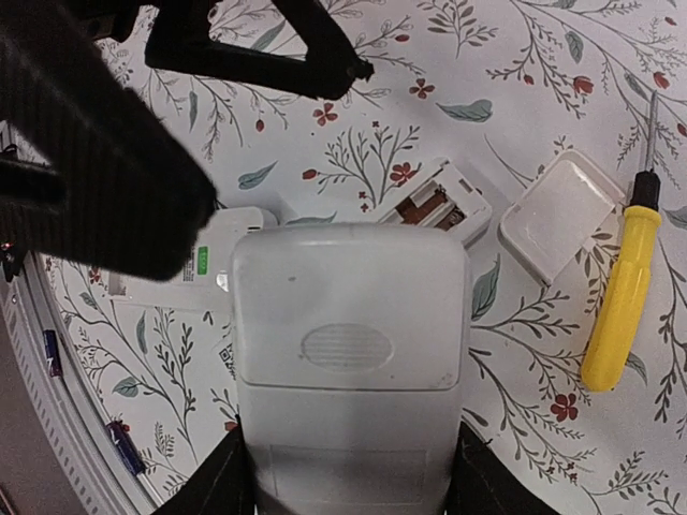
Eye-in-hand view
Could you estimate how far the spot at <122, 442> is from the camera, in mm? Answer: Close to 208mm.
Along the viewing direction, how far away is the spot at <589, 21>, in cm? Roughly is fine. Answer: That's 15cm.
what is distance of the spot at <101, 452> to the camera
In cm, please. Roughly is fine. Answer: Close to 22cm.
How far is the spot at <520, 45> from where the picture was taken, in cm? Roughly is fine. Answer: It's about 16cm away.
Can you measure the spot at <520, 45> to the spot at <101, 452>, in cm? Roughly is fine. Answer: About 41cm, straight-line.
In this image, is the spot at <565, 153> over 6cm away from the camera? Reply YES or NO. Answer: YES.
